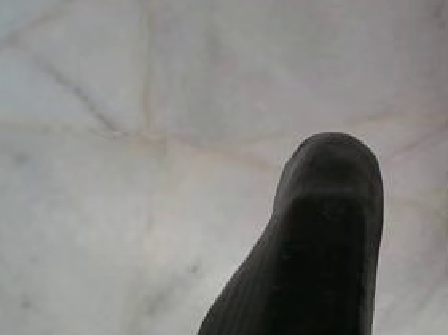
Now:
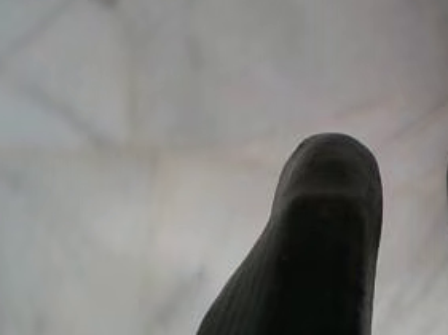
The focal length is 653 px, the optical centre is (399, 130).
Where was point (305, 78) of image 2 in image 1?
[320, 84]
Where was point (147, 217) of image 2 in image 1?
[148, 206]
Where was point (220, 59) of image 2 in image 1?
[239, 56]
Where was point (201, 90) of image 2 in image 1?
[216, 84]
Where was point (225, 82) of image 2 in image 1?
[241, 79]
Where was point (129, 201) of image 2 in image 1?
[132, 188]
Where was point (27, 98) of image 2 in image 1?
[42, 75]
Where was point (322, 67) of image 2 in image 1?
[339, 74]
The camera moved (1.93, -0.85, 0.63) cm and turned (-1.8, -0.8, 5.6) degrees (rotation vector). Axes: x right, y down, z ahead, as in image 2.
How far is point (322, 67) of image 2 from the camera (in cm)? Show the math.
Same point in image 1: (339, 74)
Lens distortion: small
Corrected for the turn = (339, 74) rotated by (1.8, 0.8, -5.6) degrees = (342, 59)
Shift in x = 342 - 322 = 20 px
Pixels from centre = 342 - 399 = -57 px
Depth = (focal length · move right - pixels from centre · move ahead) / shift = (653 · 1.93 - (-57) · 0.63) / 20 = (1260.29 - (-35.91)) / 20 = 1296.2 / 20 = 64.8 cm
